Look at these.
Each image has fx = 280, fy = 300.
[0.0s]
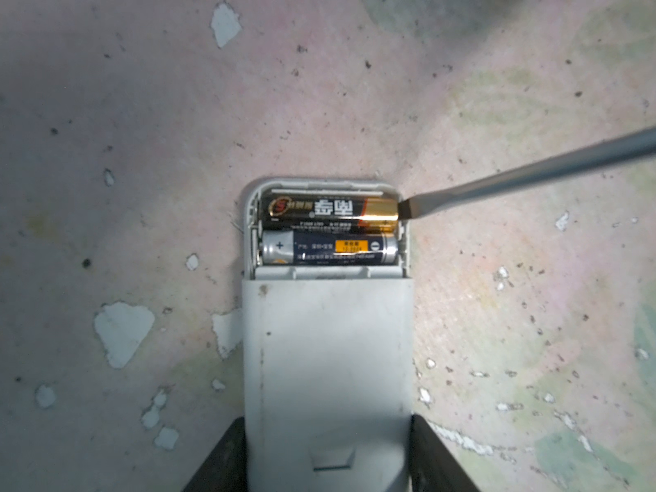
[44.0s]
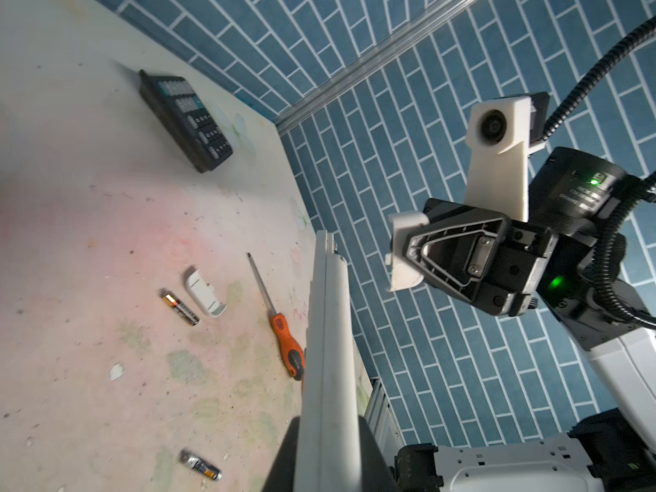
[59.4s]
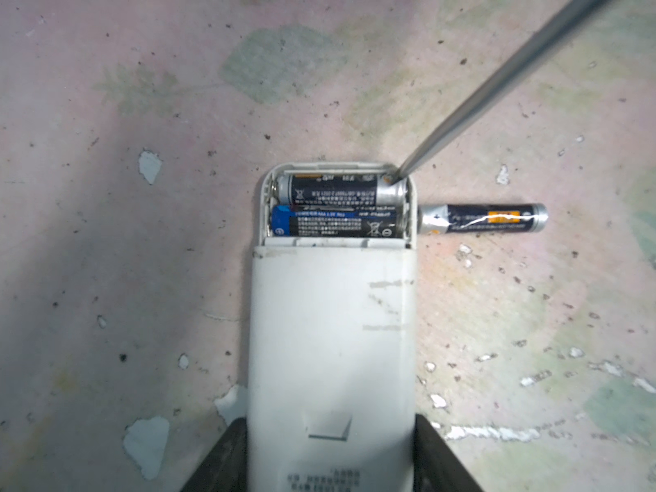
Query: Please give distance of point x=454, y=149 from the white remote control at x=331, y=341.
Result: 0.082 m.
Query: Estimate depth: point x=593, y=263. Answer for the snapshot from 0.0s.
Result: 0.108 m.
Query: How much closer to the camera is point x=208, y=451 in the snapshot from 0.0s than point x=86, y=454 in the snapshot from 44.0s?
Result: 0.092 m.
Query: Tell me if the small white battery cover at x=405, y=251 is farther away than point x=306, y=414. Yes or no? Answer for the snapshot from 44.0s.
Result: Yes.
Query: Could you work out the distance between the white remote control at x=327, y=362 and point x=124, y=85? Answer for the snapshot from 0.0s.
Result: 0.103 m.
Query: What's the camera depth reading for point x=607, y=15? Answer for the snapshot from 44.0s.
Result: 0.569 m.
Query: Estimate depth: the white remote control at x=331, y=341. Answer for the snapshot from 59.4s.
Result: 0.081 m.
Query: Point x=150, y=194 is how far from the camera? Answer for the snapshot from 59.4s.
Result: 0.112 m.
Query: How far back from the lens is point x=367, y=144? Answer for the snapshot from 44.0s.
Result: 0.744 m.
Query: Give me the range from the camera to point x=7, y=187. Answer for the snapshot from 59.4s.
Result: 0.115 m.
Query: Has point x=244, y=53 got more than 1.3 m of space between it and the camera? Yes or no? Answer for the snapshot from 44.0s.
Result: No.
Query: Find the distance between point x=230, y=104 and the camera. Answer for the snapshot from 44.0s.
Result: 0.570 m.
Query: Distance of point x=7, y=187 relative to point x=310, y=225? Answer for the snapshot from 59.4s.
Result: 0.129 m.
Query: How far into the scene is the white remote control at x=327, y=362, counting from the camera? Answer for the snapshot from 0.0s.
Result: 0.082 m.
